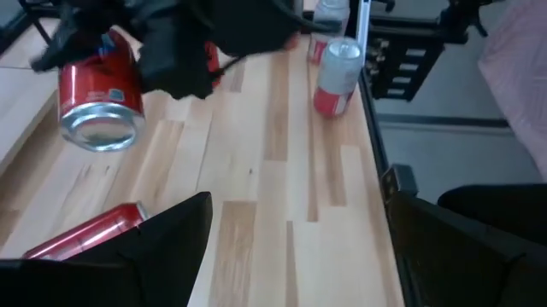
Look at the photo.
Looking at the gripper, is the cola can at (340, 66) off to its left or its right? right
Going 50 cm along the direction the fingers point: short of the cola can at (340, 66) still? no
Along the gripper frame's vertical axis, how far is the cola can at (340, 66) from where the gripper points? up by 4.0 cm
